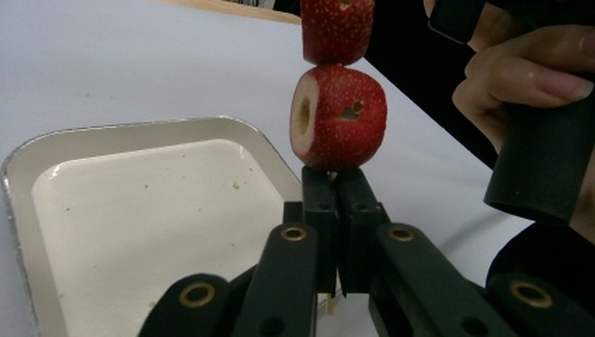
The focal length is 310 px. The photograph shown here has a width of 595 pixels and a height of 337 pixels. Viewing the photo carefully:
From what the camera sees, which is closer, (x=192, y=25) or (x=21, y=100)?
(x=21, y=100)

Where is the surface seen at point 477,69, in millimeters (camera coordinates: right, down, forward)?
(69, -38, 115)

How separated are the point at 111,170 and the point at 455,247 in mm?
275

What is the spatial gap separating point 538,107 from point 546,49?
19 mm

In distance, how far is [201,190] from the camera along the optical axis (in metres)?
0.198

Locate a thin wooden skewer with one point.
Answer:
[330,302]

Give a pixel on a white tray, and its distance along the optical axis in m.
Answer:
(42, 162), 0.162 m

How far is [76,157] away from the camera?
176mm

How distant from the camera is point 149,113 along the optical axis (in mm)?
231

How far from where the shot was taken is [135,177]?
0.607ft

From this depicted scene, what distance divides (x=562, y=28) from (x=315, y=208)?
0.335 feet

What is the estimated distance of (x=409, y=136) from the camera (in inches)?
15.30

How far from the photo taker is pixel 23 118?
0.185 metres

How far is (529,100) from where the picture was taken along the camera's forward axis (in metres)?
0.098

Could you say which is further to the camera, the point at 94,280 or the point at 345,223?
the point at 94,280

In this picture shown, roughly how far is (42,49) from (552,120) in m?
0.317

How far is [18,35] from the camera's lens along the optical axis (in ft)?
0.760

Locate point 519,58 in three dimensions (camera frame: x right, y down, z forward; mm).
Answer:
(76, -38, 103)

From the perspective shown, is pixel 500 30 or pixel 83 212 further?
pixel 83 212
